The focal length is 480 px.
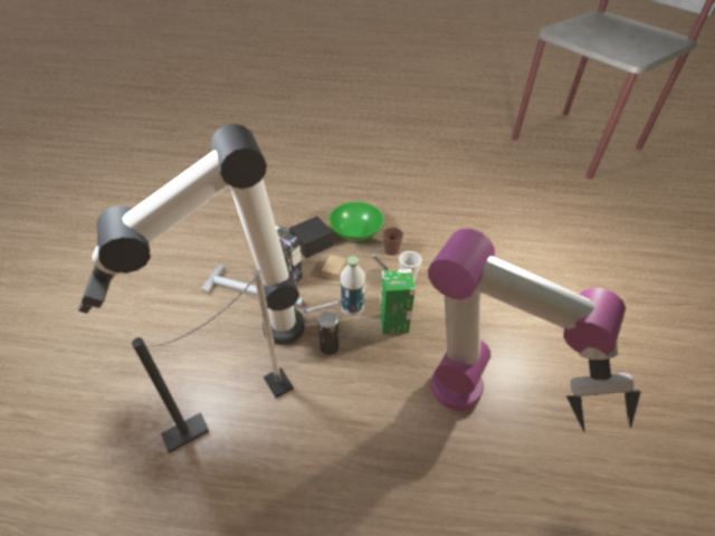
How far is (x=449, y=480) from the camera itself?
108.9cm

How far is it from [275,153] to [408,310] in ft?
3.509

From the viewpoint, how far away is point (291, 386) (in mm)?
1235

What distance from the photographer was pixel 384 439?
1.155 metres

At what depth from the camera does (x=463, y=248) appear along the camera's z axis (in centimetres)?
93.1

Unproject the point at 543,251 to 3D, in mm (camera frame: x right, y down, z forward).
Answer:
(635, -55, 1630)

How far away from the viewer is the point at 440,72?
264.4 cm

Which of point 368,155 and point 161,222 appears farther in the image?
point 368,155

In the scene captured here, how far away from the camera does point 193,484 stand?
42.36 inches

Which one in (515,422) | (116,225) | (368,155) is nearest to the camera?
(116,225)

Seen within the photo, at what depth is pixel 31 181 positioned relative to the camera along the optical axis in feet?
6.153

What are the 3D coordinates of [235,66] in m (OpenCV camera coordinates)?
(-0.681, -1.123, 2.659)

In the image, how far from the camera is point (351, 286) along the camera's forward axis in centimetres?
132.9

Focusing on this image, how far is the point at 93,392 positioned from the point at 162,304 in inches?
12.33

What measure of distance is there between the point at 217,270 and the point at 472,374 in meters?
0.849

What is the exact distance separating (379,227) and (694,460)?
42.22 inches

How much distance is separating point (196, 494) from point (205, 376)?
0.302m

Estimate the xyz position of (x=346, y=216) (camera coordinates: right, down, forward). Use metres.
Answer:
(-0.038, -0.187, 1.718)

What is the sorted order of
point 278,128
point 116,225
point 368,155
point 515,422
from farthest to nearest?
point 278,128, point 368,155, point 515,422, point 116,225

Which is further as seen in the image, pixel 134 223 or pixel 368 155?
pixel 368 155

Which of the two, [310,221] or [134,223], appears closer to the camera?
[134,223]

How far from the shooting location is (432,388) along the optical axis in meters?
1.230

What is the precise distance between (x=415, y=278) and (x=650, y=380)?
0.698m
